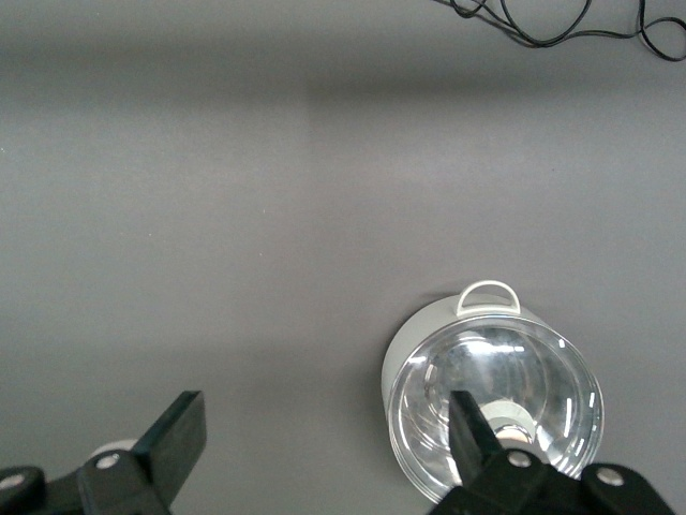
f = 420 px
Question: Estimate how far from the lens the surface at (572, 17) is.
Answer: 54.3 cm.

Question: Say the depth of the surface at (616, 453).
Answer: 58.8 cm.

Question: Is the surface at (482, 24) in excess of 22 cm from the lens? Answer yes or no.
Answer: Yes.

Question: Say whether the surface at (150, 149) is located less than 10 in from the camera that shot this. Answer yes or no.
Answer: No.

